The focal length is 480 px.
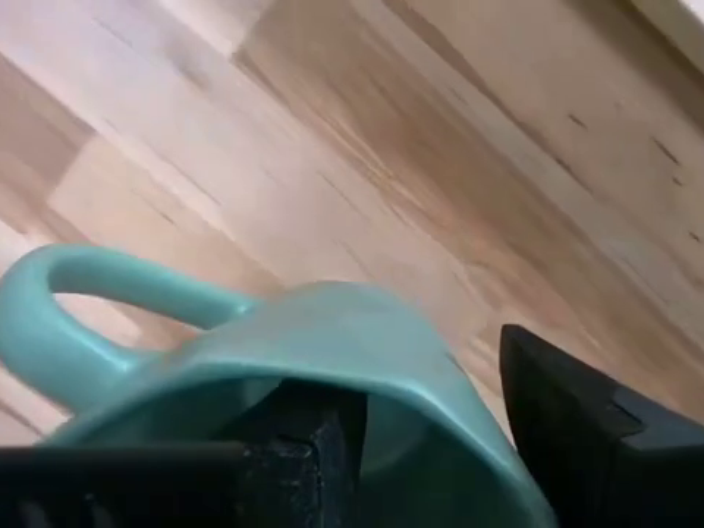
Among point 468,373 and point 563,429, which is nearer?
point 563,429

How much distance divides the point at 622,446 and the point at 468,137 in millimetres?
113

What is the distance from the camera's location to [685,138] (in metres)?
0.144

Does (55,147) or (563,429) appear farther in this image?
(55,147)

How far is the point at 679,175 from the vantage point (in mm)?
146

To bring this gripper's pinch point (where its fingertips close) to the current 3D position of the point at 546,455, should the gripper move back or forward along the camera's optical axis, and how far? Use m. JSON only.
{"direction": "back", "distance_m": 0.030}

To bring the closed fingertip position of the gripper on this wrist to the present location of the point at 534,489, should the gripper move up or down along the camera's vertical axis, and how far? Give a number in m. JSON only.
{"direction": "down", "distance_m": 0.018}

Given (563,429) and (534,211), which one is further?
(534,211)

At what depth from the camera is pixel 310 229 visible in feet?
0.522

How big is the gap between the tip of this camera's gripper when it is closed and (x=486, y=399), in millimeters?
68

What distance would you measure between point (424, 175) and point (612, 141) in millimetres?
61

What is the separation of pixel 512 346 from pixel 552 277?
73 millimetres

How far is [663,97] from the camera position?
0.142 metres

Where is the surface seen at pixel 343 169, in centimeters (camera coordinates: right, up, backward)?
(-0.2, 3.0, -15.5)

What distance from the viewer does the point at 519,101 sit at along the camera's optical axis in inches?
5.77

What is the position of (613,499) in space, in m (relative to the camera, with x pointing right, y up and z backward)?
(0.034, -0.030, -0.058)

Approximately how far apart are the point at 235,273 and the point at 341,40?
8.2 centimetres

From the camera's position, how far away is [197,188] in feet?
0.525

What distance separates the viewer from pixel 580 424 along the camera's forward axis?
6.6 cm

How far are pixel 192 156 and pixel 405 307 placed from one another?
8.5 centimetres

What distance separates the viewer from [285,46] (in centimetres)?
15.0

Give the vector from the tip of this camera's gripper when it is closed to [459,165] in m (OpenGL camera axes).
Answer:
(0.014, 0.051, -0.044)

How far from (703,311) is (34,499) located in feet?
0.604

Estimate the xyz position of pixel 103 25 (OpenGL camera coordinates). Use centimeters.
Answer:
(-7.6, 7.4, -15.4)

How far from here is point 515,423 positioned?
0.297 ft
